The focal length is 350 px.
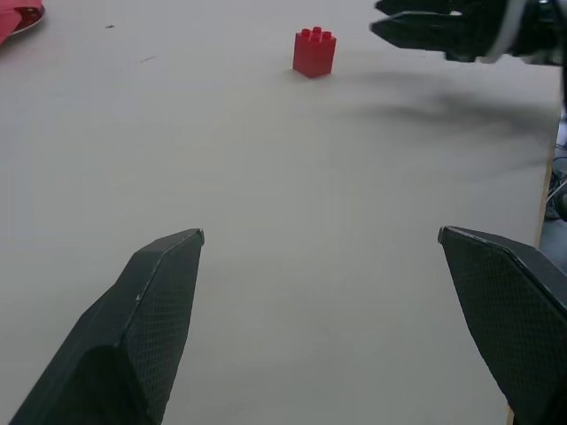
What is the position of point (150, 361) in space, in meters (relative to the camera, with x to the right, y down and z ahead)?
(-0.024, 0.027, 0.063)

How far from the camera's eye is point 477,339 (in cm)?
8.2

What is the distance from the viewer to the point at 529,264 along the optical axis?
69mm

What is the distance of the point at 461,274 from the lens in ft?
0.296

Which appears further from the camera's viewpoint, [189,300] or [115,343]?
[189,300]

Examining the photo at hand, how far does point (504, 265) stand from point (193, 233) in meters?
0.074

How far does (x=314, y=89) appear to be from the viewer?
0.346 meters

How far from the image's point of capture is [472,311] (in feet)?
0.276

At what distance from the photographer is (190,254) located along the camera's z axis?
9.0cm

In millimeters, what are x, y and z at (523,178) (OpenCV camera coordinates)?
(191, -28, 276)

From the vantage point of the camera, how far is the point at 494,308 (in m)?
0.076

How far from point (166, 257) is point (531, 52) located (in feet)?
1.180

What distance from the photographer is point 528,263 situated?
2.71 inches

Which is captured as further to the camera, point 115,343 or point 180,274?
point 180,274

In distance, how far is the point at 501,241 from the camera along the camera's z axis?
0.078 m

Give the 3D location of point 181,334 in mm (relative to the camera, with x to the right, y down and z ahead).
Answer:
(-23, 27, 79)

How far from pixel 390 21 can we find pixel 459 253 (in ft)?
0.937

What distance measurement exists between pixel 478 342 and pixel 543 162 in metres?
0.282

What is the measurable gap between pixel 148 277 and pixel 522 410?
0.252ft
